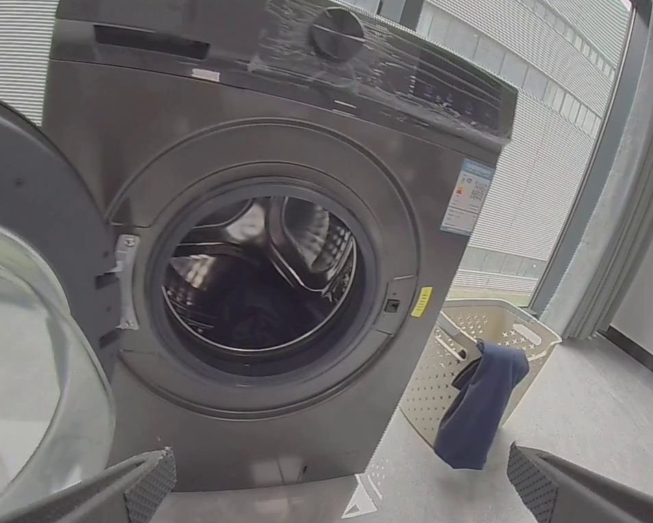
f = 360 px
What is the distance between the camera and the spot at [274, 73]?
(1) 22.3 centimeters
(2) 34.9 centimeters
(2)
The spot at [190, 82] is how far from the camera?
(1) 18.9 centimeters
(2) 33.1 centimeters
(2)
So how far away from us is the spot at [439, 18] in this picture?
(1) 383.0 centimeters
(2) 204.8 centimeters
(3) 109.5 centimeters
(3)
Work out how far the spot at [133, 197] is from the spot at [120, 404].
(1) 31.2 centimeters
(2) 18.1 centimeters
(1)
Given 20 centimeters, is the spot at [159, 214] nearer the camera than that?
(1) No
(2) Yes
(1)
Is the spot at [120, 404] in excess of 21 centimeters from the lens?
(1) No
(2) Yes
(2)
